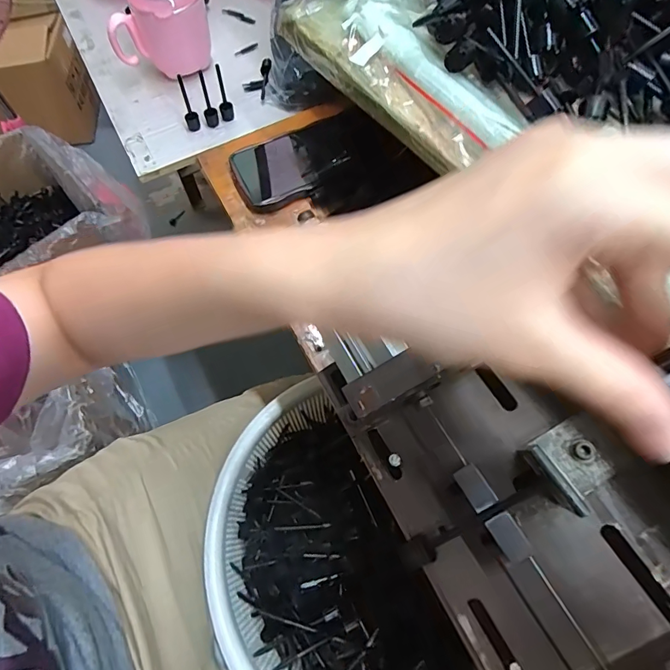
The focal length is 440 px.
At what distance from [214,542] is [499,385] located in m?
0.334

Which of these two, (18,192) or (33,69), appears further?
(33,69)

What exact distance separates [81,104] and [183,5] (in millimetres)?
1226

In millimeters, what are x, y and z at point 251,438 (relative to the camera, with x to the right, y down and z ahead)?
(-98, 114, 498)

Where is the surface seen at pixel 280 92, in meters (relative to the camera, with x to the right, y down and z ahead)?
(-0.063, -0.268, 0.451)

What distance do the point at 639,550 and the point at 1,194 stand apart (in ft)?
3.791

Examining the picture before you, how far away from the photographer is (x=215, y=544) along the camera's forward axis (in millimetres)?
459

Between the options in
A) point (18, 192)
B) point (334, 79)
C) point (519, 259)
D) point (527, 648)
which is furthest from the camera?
point (18, 192)

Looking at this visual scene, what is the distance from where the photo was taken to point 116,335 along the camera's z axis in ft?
0.698

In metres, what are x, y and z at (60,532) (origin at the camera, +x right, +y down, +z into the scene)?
(-0.243, 0.172, 0.377)

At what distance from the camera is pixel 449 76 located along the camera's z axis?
0.264m

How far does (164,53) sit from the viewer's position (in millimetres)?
457

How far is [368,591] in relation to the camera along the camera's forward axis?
45.1 cm

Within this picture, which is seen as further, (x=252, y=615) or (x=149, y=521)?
(x=252, y=615)

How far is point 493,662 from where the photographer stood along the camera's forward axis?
0.882ft

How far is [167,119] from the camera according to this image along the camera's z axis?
1.471 feet

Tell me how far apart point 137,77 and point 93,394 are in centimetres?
46.9

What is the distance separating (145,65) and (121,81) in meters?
0.039

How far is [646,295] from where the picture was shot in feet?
0.494

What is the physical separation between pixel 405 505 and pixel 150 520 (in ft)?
0.823

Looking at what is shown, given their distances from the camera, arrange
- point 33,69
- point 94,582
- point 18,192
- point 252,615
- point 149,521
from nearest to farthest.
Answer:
point 94,582 → point 149,521 → point 252,615 → point 18,192 → point 33,69

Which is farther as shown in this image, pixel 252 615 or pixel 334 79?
pixel 252 615

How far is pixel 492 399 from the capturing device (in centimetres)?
29.6
